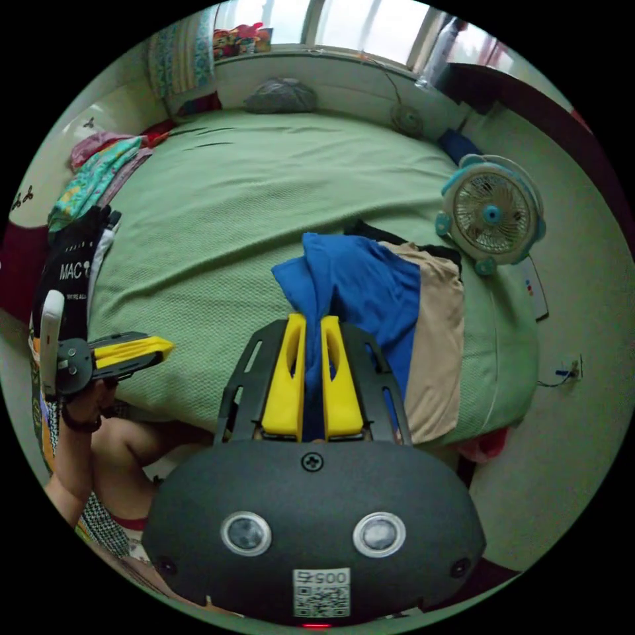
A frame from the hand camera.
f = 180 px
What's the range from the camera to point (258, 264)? 35.2 cm
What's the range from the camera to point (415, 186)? 52.2 cm
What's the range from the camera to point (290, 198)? 41.6 cm
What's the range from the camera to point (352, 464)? 4.4 cm
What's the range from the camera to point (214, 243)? 35.6 cm
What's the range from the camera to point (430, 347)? 32.1 cm
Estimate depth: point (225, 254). 33.9 cm
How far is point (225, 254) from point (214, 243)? 5.8 cm
